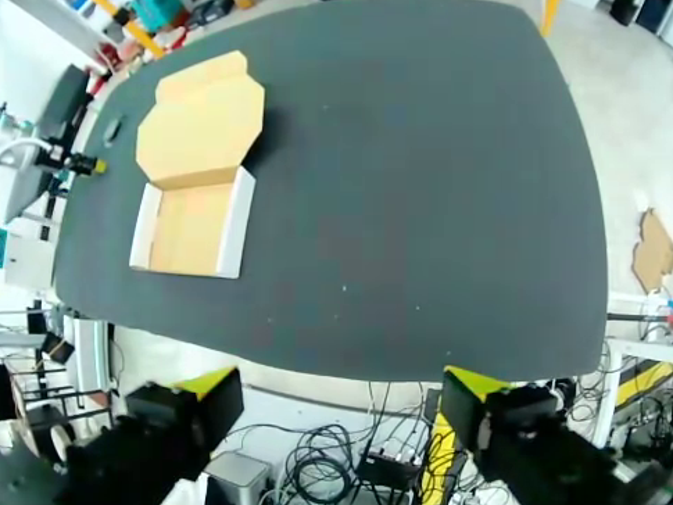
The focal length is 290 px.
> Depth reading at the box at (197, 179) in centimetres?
39.0 centimetres
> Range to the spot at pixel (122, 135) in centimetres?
53.6 centimetres
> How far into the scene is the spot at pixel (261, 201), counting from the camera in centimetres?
38.3 centimetres
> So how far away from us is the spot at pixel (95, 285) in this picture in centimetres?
46.2 centimetres
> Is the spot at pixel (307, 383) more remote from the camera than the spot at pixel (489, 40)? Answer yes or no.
Yes
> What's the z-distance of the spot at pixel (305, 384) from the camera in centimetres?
104.1 centimetres
